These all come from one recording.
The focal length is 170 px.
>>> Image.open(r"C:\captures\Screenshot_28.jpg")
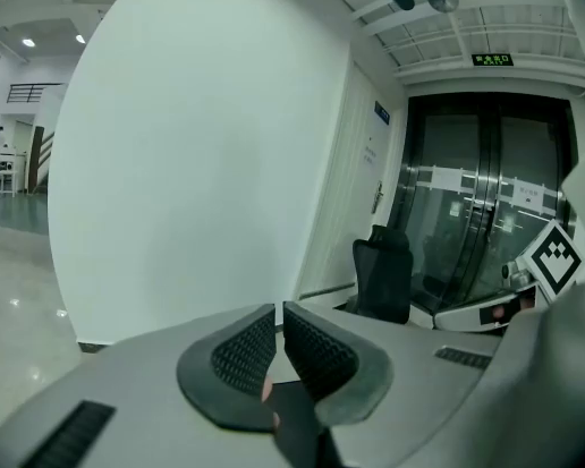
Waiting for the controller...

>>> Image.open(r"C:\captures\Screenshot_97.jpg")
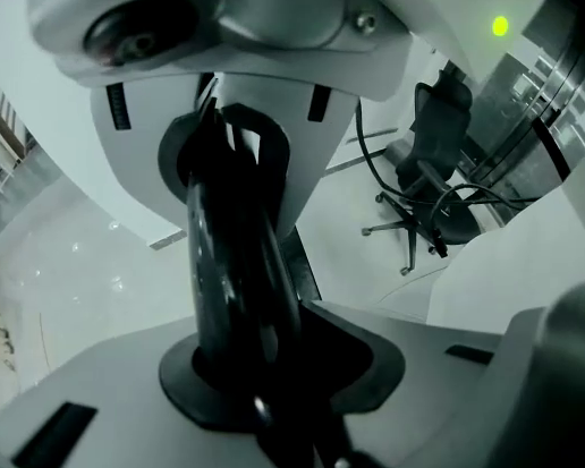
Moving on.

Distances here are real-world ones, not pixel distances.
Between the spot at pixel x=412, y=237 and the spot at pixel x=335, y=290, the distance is 678 mm.
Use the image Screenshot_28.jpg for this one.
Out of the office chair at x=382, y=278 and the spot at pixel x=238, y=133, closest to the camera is the spot at pixel x=238, y=133.
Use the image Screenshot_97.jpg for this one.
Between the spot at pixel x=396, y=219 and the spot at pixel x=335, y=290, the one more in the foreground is the spot at pixel x=335, y=290.
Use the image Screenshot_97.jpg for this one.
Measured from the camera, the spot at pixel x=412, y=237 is 1120 mm away.
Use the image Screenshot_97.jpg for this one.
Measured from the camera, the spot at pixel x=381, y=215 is 1346 mm away.
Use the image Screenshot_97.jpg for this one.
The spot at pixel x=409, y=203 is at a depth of 884 mm.
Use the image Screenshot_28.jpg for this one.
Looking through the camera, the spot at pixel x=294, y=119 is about 841 mm away.
